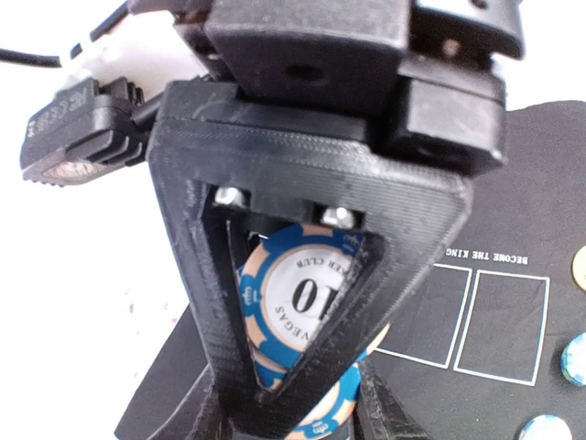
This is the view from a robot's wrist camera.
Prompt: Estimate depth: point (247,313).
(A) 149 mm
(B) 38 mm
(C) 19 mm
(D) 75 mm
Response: (D) 75 mm

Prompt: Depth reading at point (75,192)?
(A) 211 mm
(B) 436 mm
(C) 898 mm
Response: (B) 436 mm

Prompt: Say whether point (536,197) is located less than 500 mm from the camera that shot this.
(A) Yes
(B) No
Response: (A) Yes

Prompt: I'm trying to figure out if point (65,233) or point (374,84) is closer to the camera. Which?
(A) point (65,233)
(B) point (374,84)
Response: (B) point (374,84)

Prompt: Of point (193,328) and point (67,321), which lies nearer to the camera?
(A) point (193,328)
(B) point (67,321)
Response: (A) point (193,328)

